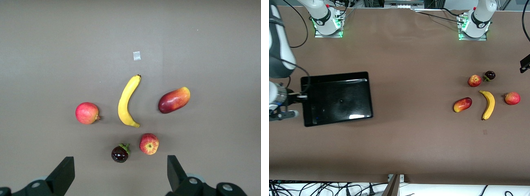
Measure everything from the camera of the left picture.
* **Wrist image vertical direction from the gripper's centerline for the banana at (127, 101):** up
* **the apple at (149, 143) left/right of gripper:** right
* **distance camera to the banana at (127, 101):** 558 mm
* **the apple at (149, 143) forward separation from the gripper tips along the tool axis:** 362 mm
